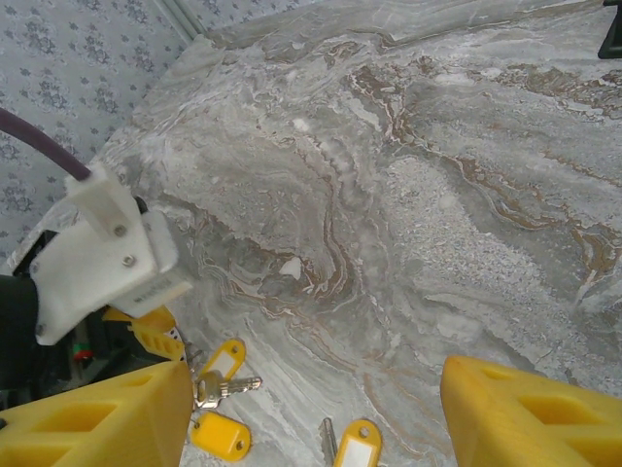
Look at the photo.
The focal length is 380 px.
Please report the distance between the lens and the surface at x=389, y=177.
30.8 centimeters

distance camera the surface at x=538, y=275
21.4 centimeters

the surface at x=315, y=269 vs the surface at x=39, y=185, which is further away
the surface at x=39, y=185

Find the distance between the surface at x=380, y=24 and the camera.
44.9 centimeters

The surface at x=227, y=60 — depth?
61.1 centimeters

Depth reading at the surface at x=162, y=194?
46.8 centimeters

